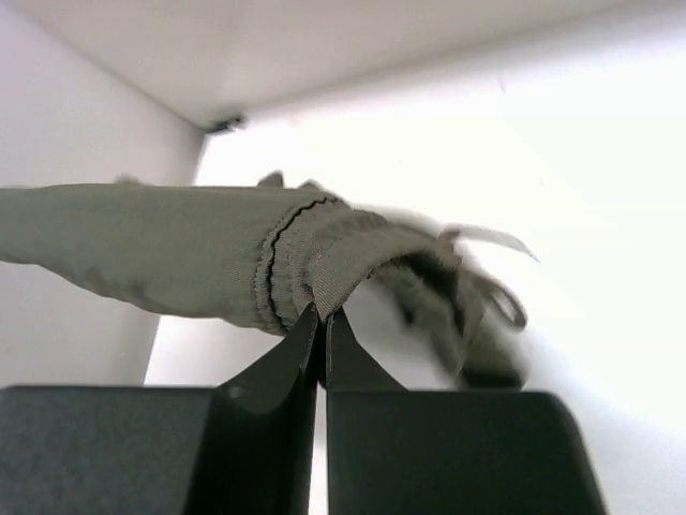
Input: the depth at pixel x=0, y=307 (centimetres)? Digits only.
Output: 69.5
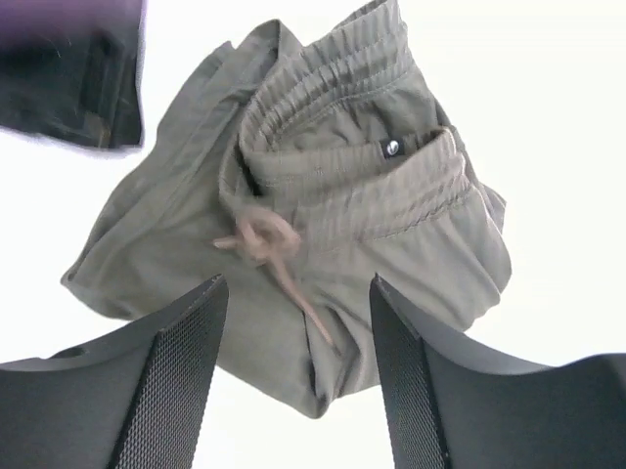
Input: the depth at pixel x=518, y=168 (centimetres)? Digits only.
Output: 33.9
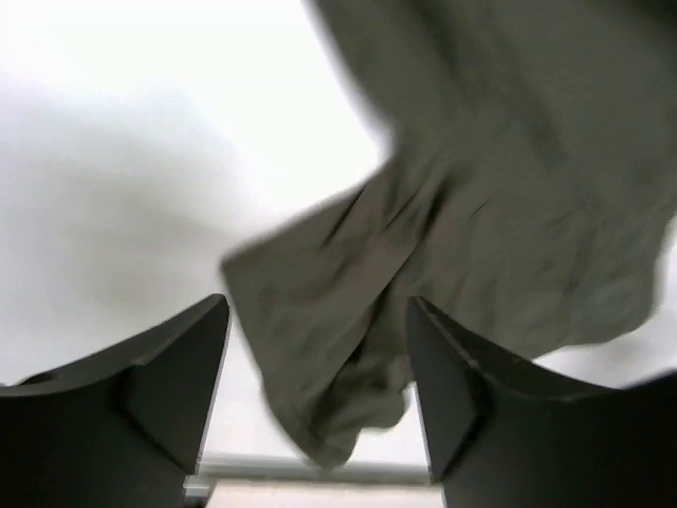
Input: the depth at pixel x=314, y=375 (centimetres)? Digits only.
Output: 35.3
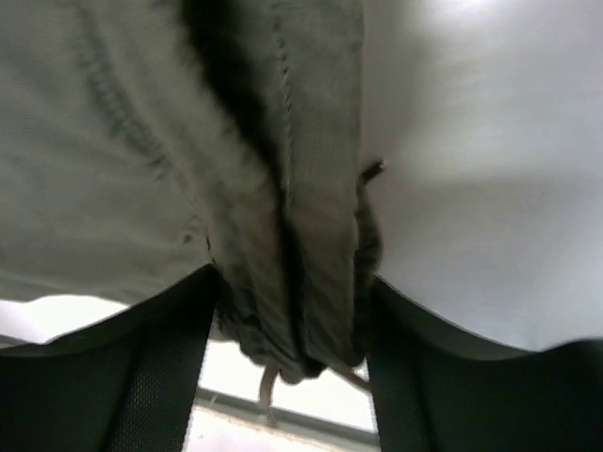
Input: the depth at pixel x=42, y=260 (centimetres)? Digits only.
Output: 21.3
